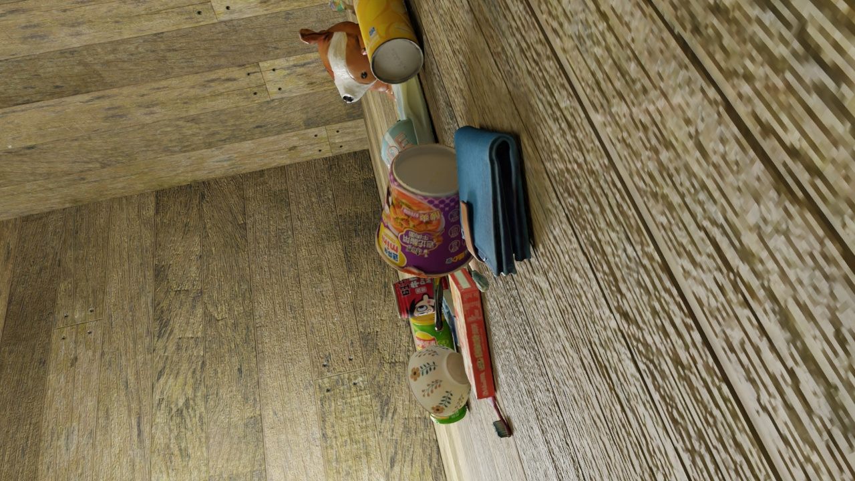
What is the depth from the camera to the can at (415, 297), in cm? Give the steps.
Edges: (393, 292), (433, 292)
Real span parallel to the image plane ≈ 6.7 cm
Apparent span = 433 − 393 = 40 px
Focal length ≈ 610 px
Depth = focal length × real span / apparent span = 610 × 6.7 / 40 = 102.2 cm
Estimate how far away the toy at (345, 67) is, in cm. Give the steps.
Edges: (299, 31), (392, 98)
Real span parallel to the image plane ≈ 17.8 cm
Apparent span = √((392 − 299)² + (98 − 31)²) = 115 px
Depth = focal length × real span / apparent span = 610 × 17.8 / 115 = 94.4 cm
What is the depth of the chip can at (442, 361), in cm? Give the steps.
Edges: (421, 316), (449, 424)
Real span parallel to the image plane ≈ 20.5 cm
Apparent span = √((449 − 421)² + (424 − 316)²) = 112 px
Depth = focal length × real span / apparent span = 610 × 20.5 / 112 = 111.7 cm
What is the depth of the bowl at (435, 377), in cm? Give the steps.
Edges: (438, 345), (438, 419)
Real span parallel to the image plane ≈ 11.6 cm
Apparent span = 419 − 345 = 74 px
Depth = focal length × real span / apparent span = 610 × 11.6 / 74 = 95.6 cm
